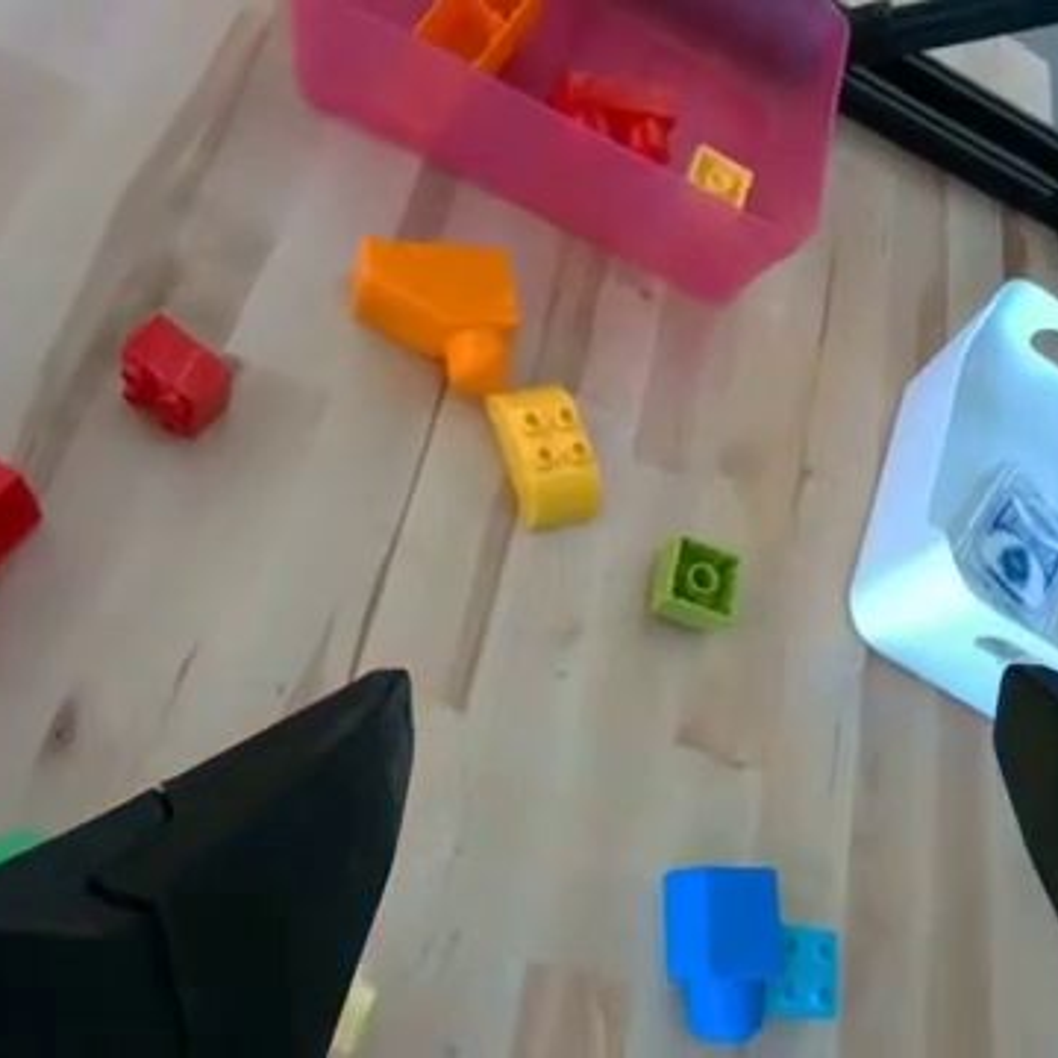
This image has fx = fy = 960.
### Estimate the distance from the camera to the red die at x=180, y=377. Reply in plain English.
Around 33.2 cm.

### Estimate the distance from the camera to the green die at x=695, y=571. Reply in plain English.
Around 40.5 cm.

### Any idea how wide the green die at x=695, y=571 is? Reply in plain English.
I'd estimate 3.7 cm.

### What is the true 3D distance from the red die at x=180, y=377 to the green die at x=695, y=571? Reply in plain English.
21.1 cm

